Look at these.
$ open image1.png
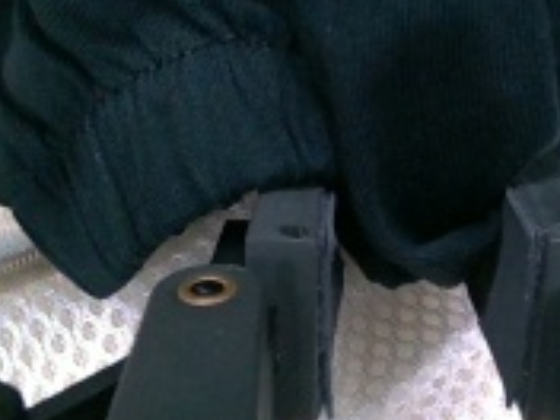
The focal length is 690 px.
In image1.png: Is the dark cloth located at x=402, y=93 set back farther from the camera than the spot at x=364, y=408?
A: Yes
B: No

B: No

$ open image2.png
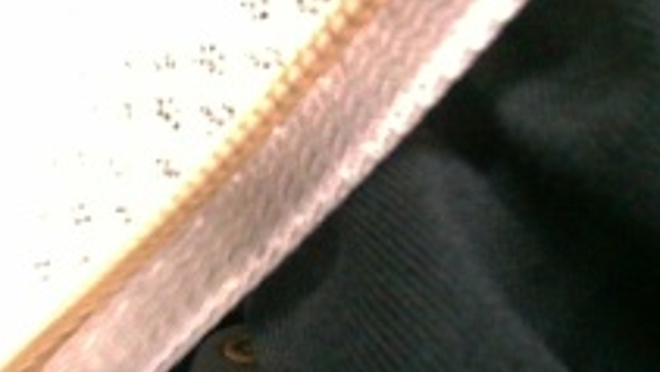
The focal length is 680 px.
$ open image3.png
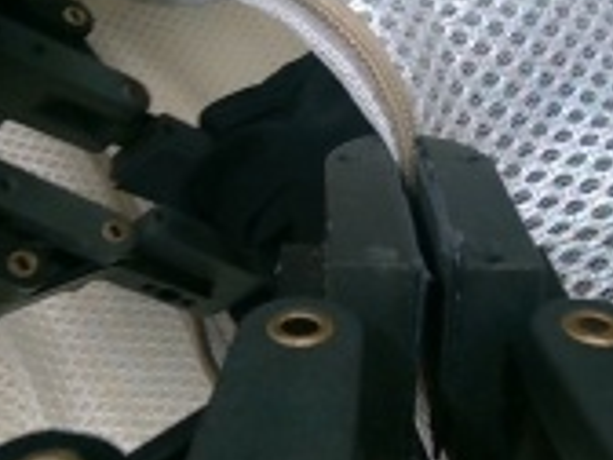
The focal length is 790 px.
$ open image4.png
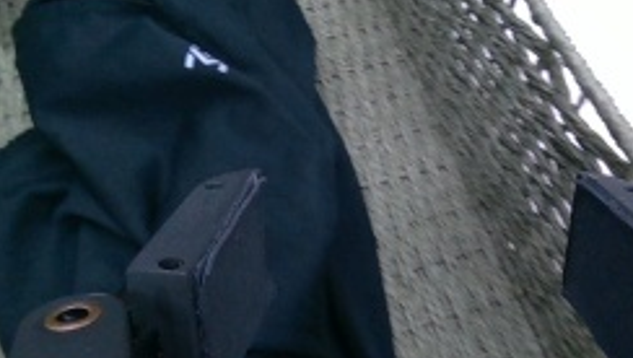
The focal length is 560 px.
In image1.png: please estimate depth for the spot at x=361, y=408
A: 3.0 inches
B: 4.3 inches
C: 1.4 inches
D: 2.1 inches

B: 4.3 inches

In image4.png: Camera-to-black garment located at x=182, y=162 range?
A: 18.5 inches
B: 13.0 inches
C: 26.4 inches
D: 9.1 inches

D: 9.1 inches

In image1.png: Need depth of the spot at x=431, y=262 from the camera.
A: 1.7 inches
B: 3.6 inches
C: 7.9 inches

B: 3.6 inches

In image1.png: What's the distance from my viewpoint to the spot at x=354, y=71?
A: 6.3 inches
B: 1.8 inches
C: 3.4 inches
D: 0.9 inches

C: 3.4 inches

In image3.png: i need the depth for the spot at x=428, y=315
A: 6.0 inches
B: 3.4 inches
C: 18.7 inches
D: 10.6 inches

B: 3.4 inches

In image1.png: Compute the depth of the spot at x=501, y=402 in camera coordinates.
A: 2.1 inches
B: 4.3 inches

B: 4.3 inches

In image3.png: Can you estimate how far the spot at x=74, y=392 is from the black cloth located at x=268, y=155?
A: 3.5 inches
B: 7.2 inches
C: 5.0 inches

A: 3.5 inches

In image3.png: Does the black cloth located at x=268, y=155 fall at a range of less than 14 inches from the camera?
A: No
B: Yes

B: Yes

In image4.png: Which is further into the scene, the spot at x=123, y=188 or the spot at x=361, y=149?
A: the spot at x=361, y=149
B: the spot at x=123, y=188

A: the spot at x=361, y=149

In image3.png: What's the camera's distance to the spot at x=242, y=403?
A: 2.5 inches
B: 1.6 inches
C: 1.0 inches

A: 2.5 inches

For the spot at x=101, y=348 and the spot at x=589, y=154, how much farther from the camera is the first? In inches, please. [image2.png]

0.8 inches

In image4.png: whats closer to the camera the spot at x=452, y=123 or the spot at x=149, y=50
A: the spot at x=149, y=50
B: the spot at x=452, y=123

A: the spot at x=149, y=50

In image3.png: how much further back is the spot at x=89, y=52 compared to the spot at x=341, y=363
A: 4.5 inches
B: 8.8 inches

A: 4.5 inches

